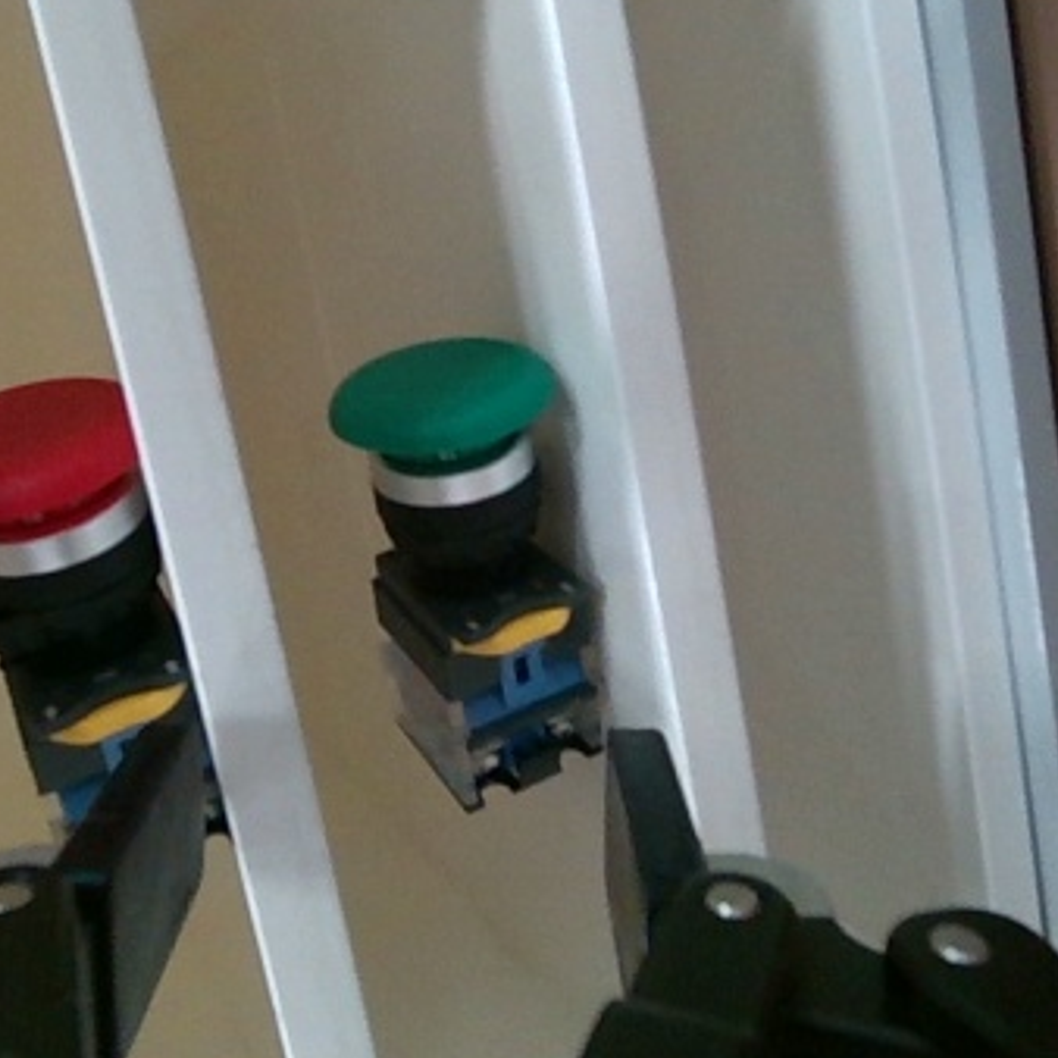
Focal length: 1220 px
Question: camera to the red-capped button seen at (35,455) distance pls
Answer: 17.0 cm

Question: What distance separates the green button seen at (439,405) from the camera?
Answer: 20.1 cm

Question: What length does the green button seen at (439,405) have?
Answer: 3.6 cm

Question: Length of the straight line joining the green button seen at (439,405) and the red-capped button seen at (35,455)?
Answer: 6.4 cm

